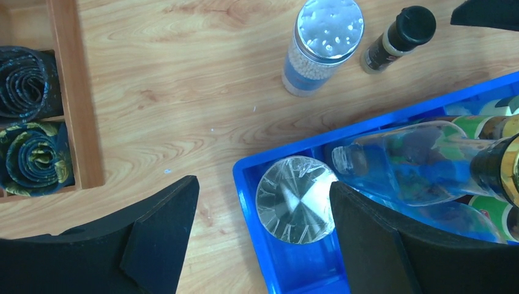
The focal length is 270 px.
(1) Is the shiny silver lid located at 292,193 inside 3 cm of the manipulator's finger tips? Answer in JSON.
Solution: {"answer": false}
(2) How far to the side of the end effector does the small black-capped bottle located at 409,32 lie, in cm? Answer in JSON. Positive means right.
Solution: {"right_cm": 14.4}
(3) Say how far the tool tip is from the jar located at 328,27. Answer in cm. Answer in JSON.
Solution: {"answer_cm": 14.7}
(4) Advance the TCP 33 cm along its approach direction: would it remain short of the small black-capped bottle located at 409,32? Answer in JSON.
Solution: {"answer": false}
